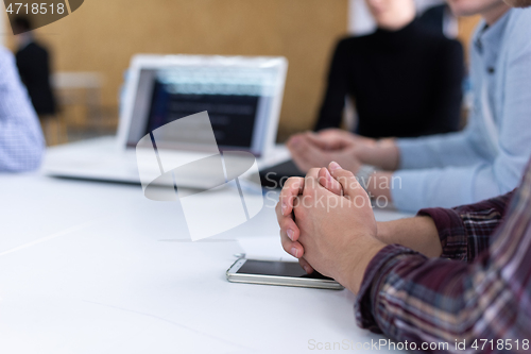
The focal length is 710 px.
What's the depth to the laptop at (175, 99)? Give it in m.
1.324
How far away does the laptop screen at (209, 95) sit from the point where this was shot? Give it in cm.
130.1
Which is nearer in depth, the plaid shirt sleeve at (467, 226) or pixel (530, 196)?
pixel (530, 196)
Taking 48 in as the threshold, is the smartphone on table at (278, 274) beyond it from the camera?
no
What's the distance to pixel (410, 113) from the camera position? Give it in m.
1.670
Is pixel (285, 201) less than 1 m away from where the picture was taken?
yes
